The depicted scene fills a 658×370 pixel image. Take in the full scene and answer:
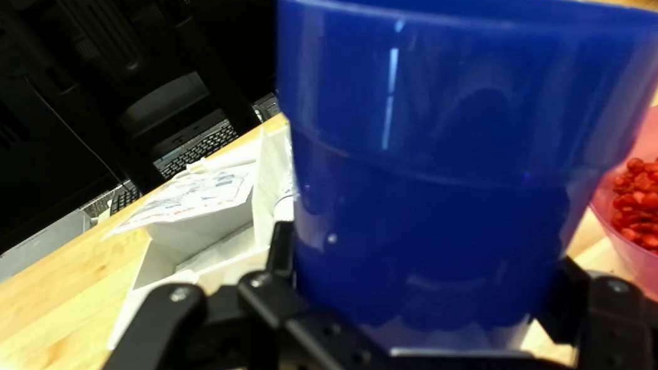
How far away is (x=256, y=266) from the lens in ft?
0.976

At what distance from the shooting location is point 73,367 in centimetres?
36.7

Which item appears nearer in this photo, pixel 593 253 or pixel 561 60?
pixel 561 60

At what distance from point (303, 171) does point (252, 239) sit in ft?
0.848

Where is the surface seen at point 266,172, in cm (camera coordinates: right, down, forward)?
(-5.1, -1.0, 37.2)

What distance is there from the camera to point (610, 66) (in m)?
0.075

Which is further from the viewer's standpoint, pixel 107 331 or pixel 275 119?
pixel 275 119

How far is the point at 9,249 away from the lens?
1.112 m

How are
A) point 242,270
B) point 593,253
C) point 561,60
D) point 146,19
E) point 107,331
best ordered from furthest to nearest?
1. point 146,19
2. point 107,331
3. point 242,270
4. point 593,253
5. point 561,60

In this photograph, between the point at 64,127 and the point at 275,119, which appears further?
the point at 64,127

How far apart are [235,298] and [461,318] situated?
0.184 feet

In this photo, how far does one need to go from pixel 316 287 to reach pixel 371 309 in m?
0.017

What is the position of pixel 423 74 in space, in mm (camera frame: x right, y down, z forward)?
(16, -18, 77)

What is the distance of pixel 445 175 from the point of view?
87 millimetres

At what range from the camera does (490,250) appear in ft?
0.322

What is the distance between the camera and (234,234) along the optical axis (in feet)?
1.222

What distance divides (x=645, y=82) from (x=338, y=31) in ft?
0.177

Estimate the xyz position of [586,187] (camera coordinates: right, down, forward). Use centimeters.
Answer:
(5.2, 0.0, 9.4)

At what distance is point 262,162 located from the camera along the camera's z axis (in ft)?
1.241

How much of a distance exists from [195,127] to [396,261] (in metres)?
1.079

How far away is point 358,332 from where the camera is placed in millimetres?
91

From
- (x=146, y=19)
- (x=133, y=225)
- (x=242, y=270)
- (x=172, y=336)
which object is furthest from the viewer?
(x=146, y=19)

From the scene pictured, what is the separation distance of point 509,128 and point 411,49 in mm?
22
